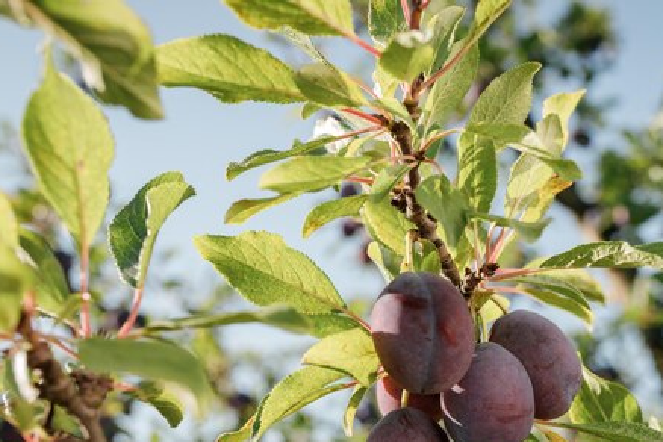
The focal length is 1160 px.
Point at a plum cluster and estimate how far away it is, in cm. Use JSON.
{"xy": [468, 409], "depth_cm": 45.0}
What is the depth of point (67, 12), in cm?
35.4
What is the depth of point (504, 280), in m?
0.50
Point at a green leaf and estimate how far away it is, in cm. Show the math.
Location: (70, 153)
Endpoints: (47, 53), (90, 244)
Size in pixels = sqrt((90 - 47)^2 + (244 - 53)^2) = 196 px
Physical size: about 6.7 cm
Depth = focal length * physical size / size in pixels = 1160 * 6.7 / 196 = 39.7 cm
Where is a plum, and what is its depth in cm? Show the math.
Location: (423, 332)
Endpoints: (407, 273), (438, 391)
Size in pixels = sqrt((438 - 407)^2 + (391 - 273)^2) = 122 px
Physical size: about 4.7 cm
Depth = focal length * physical size / size in pixels = 1160 * 4.7 / 122 = 44.7 cm
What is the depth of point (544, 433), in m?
0.53
